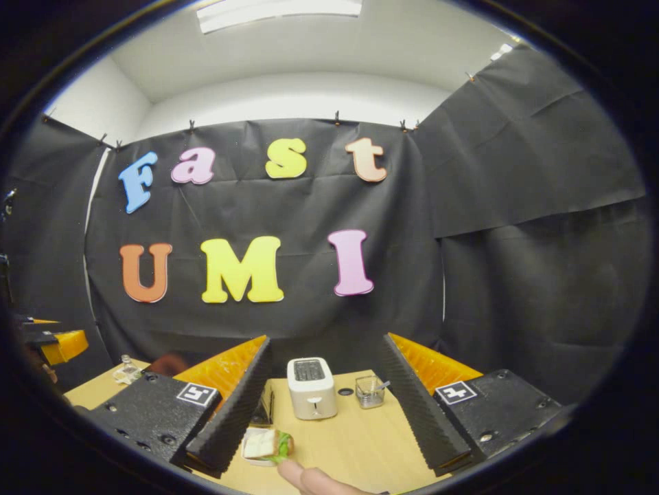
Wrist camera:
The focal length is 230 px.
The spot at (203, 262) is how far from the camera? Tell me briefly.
Around 83.3 cm.
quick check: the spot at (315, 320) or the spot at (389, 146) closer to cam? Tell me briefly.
The spot at (315, 320) is nearer the lens.
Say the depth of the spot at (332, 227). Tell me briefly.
I'd say 95.4 cm.
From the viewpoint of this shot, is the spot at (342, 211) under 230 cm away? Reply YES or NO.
YES
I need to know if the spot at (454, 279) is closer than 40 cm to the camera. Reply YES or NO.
NO
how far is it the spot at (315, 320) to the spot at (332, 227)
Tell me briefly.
Approximately 45.4 cm.
